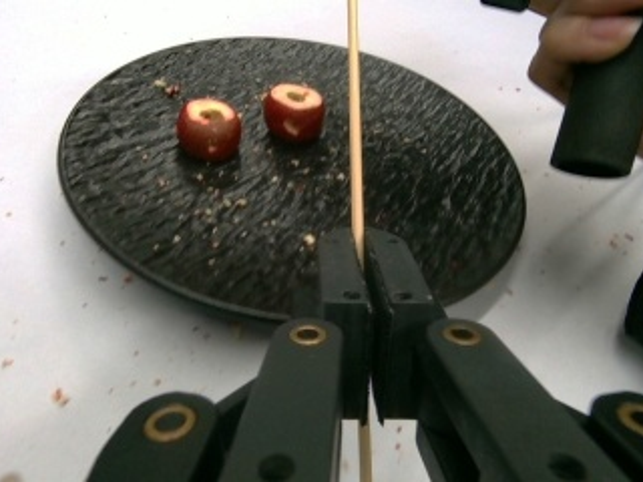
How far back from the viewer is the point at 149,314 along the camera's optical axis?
0.153m

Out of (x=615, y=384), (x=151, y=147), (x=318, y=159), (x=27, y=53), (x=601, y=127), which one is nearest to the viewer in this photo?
(x=601, y=127)

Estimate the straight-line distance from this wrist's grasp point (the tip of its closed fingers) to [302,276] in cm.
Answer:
4.7

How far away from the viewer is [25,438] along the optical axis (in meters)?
0.120

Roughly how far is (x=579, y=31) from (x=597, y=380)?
0.123 metres

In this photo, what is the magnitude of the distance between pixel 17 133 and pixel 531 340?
9.92 inches

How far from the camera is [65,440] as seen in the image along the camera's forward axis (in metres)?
0.121

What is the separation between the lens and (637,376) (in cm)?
16.9

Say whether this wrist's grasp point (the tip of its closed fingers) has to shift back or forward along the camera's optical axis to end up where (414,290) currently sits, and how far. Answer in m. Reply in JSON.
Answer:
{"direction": "back", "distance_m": 0.032}

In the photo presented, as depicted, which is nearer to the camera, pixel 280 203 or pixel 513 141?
pixel 280 203

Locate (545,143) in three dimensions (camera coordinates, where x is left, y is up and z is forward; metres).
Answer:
(-0.144, 0.063, 0.281)

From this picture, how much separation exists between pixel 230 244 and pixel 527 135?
21.9 cm

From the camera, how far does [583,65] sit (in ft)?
0.469

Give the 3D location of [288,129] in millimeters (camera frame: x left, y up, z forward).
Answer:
(16, 55, 213)

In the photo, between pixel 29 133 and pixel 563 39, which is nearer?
pixel 563 39

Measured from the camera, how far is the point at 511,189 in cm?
20.2

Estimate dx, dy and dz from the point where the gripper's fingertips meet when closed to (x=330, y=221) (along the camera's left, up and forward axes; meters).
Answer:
(0.004, 0.015, 0.073)

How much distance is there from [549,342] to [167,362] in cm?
14.4

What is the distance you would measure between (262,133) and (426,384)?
0.580ft

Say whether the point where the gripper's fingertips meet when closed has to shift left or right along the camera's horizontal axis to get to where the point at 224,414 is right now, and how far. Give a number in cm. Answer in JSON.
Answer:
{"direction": "left", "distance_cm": 2.2}

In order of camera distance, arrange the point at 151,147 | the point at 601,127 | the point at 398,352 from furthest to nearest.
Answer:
the point at 151,147 → the point at 601,127 → the point at 398,352

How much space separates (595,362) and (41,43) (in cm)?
34.7

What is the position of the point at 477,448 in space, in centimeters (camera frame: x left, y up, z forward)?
(-1.9, -2.6, 5.4)

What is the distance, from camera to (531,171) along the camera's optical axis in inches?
10.05

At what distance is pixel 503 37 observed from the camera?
407 millimetres

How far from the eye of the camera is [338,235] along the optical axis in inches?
4.20

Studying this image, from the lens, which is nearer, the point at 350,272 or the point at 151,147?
the point at 350,272
